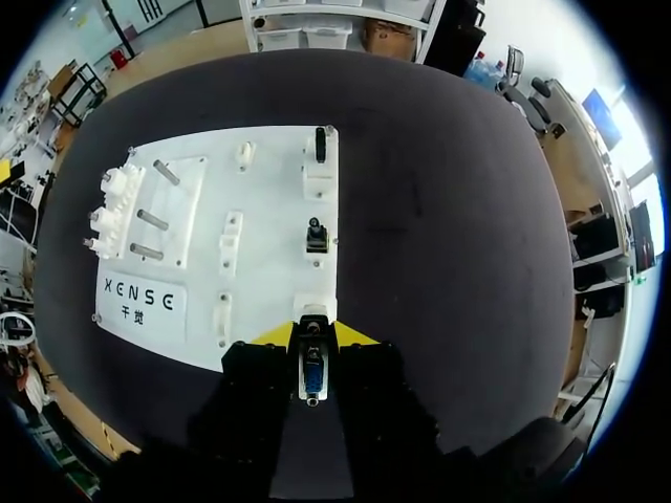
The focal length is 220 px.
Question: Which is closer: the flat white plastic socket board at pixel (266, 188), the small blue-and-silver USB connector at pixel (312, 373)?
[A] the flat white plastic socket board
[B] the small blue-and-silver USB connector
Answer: B

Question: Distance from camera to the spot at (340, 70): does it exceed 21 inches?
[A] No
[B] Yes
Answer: A

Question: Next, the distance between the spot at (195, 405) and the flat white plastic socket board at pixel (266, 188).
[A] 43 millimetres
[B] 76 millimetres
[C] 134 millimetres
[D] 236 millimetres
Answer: D

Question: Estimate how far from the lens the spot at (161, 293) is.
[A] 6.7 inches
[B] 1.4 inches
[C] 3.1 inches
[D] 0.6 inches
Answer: A

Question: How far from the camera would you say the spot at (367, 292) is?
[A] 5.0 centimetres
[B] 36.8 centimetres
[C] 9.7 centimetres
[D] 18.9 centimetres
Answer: D

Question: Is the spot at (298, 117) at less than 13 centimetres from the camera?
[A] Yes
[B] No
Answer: B

